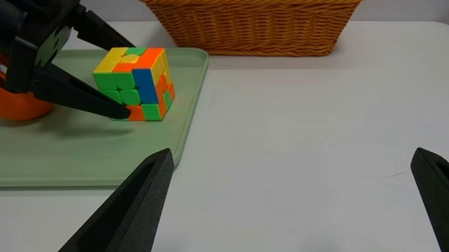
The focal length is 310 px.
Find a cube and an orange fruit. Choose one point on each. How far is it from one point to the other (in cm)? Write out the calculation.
Cube: pixel (132, 76), depth ≈ 29.0 cm
Orange fruit: pixel (12, 106), depth ≈ 29.8 cm
Offset in the image plane ≈ 12.3 cm
Depth offset = 29.8 − 29.0 = 0.8 cm
Distance = √(offset in the image plane² + depth offset²) = √(12.3² + 0.8²) = 12.3 cm
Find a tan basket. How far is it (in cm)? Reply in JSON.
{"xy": [233, 26], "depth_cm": 41.0}
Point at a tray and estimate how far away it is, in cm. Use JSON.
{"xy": [72, 148], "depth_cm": 29.4}
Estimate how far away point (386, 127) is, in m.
0.32
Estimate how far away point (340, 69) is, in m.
0.42
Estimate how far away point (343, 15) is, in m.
0.39
